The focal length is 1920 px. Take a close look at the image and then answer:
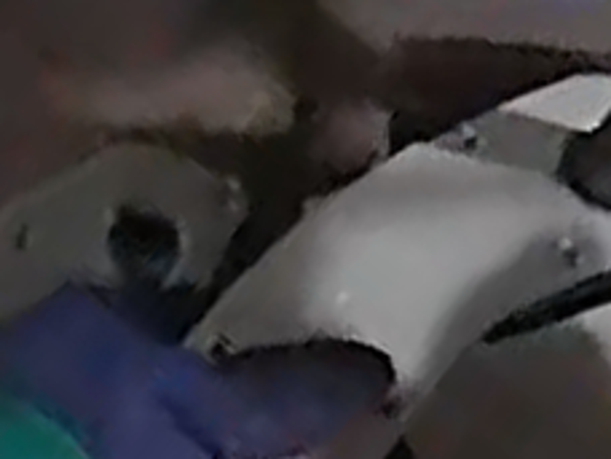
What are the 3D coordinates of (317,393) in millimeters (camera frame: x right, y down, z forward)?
(3, 42, 501)

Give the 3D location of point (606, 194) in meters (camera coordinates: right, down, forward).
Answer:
(0.082, -0.009, 0.538)

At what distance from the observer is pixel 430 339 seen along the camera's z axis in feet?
1.717

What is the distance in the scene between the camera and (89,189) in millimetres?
609

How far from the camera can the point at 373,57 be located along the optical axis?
1.743ft

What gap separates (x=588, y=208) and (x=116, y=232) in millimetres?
154

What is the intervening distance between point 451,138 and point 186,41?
19.4 cm

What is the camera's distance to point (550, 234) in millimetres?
536

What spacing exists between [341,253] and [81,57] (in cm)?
20.8

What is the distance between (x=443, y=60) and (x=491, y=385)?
9.0 cm

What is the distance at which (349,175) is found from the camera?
538 mm

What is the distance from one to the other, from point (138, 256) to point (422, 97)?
0.118 metres

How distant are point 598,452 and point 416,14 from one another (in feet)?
0.416

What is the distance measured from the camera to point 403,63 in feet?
1.741

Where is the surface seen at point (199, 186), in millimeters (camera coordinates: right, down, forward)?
(-34, -14, 611)

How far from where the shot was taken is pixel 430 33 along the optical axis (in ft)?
1.737

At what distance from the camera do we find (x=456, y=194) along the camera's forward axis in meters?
0.540

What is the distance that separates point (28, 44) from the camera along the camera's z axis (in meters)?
0.703
